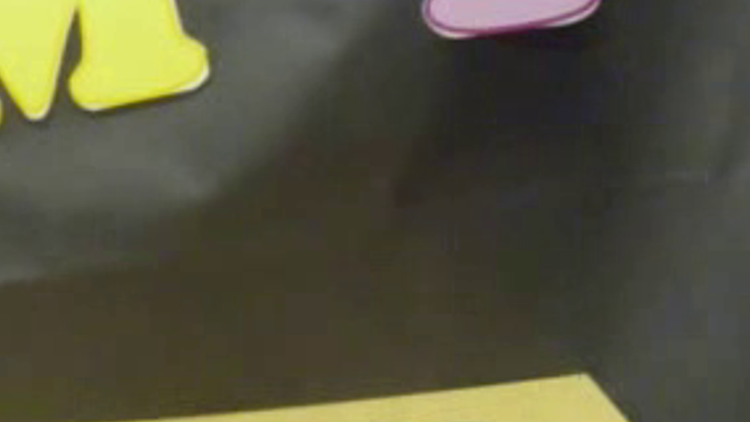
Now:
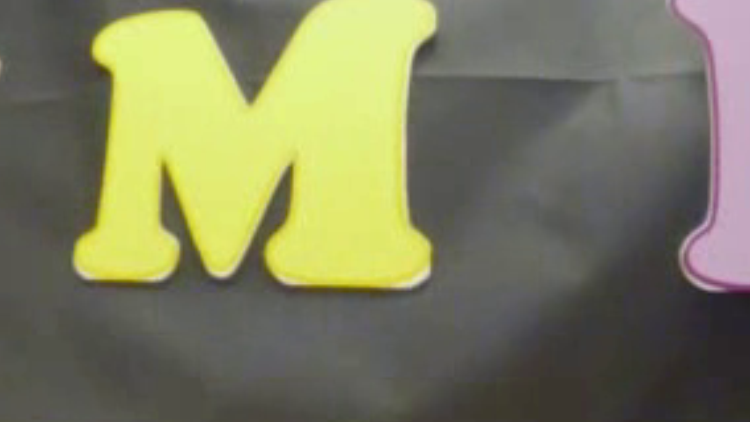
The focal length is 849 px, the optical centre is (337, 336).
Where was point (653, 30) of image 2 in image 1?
out of view
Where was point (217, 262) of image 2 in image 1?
[32, 106]
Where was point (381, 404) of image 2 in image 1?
[192, 196]
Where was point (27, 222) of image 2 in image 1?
out of view
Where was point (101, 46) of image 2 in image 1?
out of view
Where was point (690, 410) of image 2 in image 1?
[466, 151]
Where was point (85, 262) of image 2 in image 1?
out of view
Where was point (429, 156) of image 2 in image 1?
out of view
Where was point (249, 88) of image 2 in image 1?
out of view
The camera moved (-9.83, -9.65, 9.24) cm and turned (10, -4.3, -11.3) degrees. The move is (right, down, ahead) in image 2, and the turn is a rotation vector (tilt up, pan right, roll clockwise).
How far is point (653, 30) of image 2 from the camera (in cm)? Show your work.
Match in image 1: out of view, so can't triangulate
Depth ≈ 66.3 cm
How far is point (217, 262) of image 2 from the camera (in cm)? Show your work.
Match in image 1: (32, 106)
Lens distortion: too large to triangulate
Depth ≈ 78.1 cm
